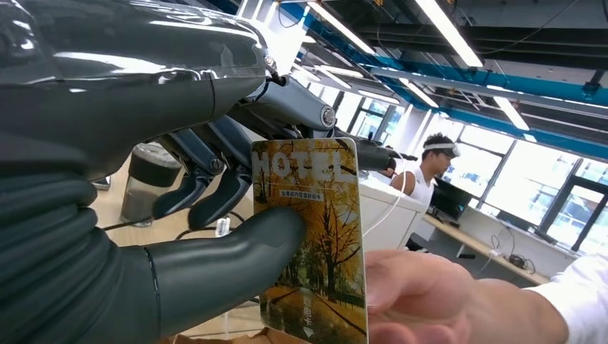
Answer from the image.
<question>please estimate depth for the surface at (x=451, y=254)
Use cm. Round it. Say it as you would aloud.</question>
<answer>two hundred forty-one centimetres</answer>
